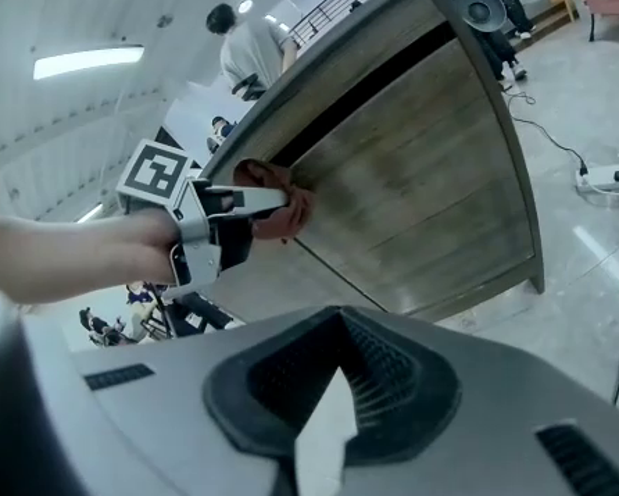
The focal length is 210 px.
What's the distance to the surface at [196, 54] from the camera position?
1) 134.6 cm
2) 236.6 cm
2
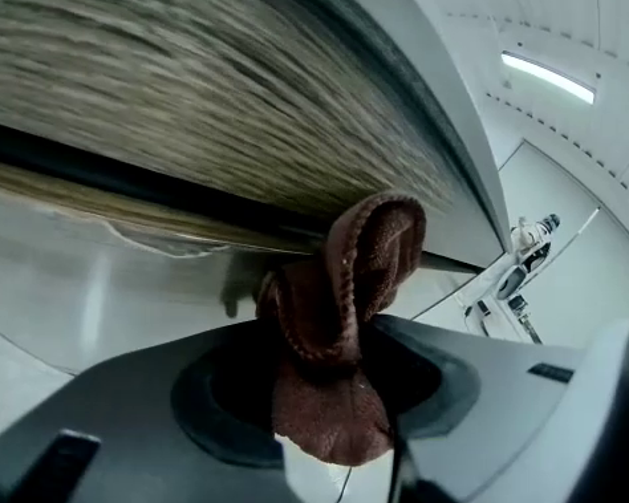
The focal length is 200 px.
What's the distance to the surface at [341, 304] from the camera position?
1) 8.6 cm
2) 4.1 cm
1
